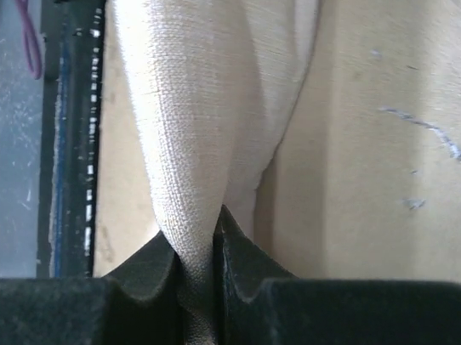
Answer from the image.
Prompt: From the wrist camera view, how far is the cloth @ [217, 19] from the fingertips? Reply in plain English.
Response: The gap is 7 centimetres.

